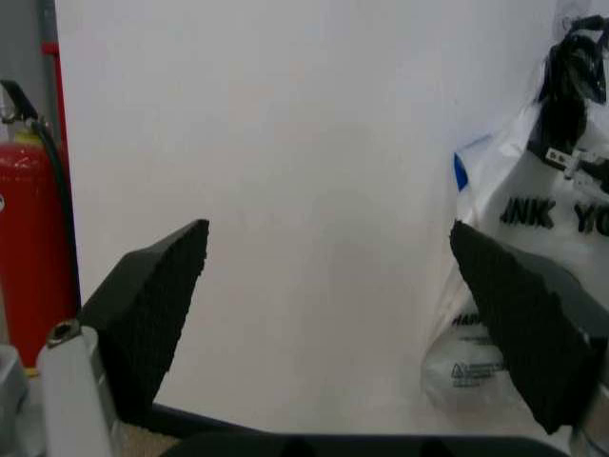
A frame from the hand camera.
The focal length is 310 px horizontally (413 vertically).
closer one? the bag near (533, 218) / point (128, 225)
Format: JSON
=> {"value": "bag near (533, 218)"}
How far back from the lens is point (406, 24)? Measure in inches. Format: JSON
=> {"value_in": 17.5}
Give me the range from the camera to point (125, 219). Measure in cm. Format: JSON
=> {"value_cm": 56.4}
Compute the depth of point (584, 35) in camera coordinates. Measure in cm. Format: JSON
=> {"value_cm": 40.1}
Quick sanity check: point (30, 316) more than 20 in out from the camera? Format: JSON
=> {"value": true}
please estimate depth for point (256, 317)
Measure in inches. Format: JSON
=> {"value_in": 22.2}
